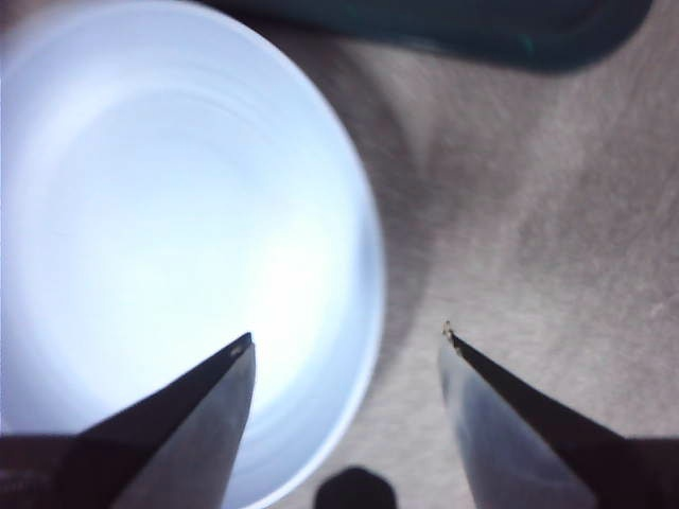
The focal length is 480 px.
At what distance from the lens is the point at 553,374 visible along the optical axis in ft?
0.543

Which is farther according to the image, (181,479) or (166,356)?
(166,356)

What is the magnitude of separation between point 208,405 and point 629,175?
5.60 inches

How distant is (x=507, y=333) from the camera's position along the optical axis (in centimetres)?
16.8

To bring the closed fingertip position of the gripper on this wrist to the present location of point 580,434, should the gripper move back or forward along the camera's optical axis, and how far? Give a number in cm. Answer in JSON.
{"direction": "back", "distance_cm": 4.2}

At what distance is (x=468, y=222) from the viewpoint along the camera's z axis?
168 mm

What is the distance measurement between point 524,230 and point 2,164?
0.228 m

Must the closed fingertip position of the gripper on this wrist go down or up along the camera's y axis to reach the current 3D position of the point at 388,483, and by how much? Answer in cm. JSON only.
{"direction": "down", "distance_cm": 6.0}

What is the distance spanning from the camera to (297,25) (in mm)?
177

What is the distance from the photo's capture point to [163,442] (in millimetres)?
78

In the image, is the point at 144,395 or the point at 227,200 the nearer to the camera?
the point at 227,200

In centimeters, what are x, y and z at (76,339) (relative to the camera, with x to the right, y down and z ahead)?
(-12.3, 4.0, 21.8)

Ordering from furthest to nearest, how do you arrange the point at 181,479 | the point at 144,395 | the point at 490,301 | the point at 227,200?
1. the point at 144,395
2. the point at 227,200
3. the point at 490,301
4. the point at 181,479

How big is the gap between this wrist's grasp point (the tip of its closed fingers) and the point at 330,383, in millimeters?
67

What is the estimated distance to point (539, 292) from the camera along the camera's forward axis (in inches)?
6.46

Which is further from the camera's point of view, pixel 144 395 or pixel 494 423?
pixel 144 395

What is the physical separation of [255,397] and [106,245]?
0.302 feet

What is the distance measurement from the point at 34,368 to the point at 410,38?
0.219m

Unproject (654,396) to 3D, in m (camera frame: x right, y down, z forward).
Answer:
(0.101, 0.047, 0.158)

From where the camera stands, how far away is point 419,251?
17.3 centimetres

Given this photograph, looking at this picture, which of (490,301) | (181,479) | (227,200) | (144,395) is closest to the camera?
(181,479)

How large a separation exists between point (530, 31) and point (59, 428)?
249mm

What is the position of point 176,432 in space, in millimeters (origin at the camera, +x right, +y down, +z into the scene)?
(-29, 31, 82)

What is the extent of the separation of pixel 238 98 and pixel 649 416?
185 mm

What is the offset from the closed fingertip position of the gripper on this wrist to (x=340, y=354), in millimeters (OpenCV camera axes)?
(-4, 10, 61)

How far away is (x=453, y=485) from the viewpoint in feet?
0.588

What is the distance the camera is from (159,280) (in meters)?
0.203
